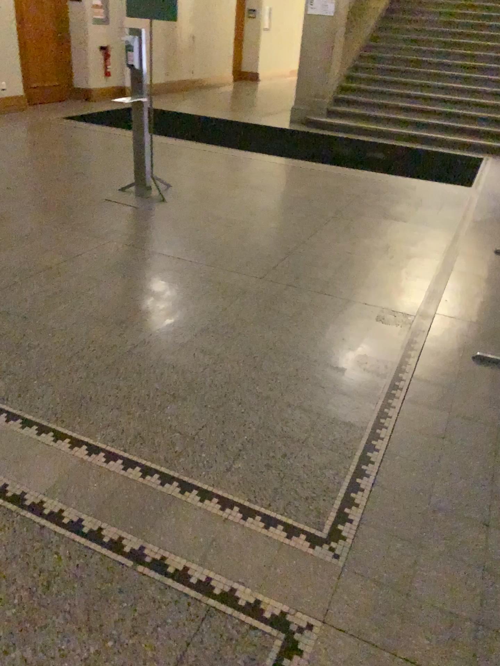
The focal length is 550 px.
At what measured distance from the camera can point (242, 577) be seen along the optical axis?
1.64 meters

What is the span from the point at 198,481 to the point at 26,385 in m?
0.96

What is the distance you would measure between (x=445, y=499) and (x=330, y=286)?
6.02 ft

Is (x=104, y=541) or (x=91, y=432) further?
(x=91, y=432)

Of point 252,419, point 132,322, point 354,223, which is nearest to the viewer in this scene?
point 252,419

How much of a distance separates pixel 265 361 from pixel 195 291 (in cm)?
86

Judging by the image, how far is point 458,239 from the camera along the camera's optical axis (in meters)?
4.56

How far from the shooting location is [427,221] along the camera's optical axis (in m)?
4.96

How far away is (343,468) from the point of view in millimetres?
2098

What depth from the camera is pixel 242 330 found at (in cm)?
299

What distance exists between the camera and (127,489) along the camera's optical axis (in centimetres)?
193

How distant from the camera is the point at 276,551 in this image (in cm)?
173

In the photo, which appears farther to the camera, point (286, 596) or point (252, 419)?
point (252, 419)

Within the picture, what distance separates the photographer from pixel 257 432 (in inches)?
88.8

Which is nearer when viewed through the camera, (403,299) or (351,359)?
(351,359)

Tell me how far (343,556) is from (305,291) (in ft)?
6.53

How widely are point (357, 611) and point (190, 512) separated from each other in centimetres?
61

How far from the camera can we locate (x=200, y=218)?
459cm

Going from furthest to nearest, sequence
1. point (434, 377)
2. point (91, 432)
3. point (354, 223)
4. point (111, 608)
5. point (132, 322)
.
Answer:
point (354, 223) → point (132, 322) → point (434, 377) → point (91, 432) → point (111, 608)

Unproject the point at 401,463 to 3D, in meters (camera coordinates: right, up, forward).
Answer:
(0.59, -0.53, 2.14)

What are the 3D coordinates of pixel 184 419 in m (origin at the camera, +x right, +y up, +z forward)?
(-0.27, -0.39, 2.30)

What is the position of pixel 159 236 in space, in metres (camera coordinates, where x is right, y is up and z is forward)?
(-0.68, 0.67, 4.16)

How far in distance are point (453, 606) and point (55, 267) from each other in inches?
115
